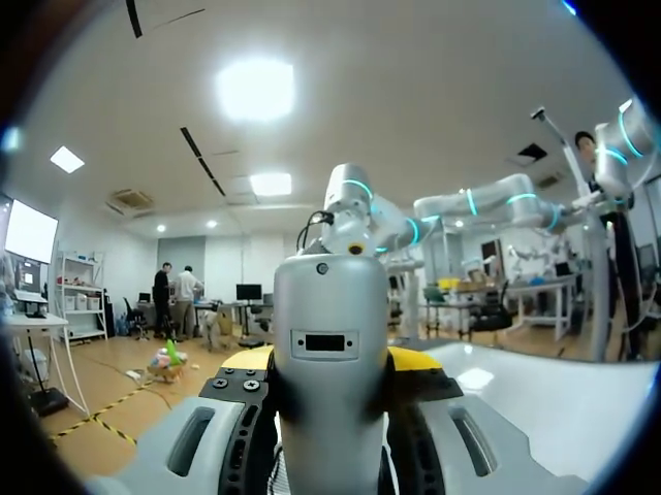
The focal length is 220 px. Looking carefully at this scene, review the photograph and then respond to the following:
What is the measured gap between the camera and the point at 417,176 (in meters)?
3.168

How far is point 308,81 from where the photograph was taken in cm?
141.7

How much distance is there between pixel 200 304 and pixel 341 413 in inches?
200.51

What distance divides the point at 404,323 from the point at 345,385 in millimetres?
2414

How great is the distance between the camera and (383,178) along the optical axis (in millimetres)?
3223

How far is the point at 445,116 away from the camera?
1786 millimetres

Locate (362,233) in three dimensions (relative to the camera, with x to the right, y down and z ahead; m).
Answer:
(0.043, -0.035, 0.349)

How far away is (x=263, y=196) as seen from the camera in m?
3.502

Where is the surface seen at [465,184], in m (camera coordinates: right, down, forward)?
(2.343, -1.286, 3.307)

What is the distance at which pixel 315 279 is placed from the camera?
78 millimetres

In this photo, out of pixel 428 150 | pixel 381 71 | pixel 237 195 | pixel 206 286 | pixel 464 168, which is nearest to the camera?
pixel 381 71

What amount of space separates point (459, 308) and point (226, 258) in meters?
4.878

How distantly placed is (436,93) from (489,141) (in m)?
1.206

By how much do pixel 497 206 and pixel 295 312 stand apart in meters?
0.816

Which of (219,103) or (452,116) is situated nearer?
(219,103)

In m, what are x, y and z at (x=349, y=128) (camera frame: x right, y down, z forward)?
(0.152, -1.373, 2.081)

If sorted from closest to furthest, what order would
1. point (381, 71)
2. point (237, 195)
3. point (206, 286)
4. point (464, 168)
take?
1. point (381, 71)
2. point (464, 168)
3. point (237, 195)
4. point (206, 286)

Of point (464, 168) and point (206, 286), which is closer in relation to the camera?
point (464, 168)

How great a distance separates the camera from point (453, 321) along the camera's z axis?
355.8 centimetres

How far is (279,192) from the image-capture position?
3384mm

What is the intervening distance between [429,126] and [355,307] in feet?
8.637

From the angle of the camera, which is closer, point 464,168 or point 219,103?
point 219,103

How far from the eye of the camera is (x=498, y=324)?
1830 millimetres
